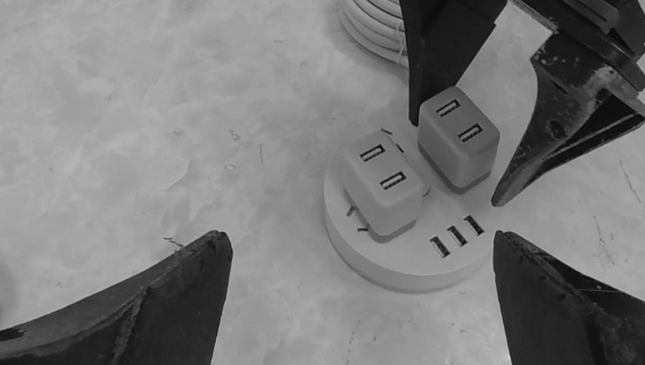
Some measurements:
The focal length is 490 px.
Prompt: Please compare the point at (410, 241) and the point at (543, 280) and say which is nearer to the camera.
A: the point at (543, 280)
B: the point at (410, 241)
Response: A

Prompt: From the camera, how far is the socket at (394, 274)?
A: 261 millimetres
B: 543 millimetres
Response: A

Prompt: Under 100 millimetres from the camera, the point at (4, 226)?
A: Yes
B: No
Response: B

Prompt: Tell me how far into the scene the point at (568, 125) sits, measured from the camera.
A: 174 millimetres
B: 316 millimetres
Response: A

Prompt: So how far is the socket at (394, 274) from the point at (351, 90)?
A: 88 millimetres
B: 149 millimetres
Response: B

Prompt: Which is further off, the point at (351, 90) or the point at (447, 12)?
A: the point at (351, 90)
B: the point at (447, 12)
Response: A

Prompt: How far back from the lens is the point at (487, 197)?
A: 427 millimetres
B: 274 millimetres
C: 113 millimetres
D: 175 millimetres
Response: B

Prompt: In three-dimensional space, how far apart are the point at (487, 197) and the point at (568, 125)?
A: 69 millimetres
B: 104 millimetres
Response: B

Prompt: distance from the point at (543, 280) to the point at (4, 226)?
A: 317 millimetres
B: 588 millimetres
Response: A

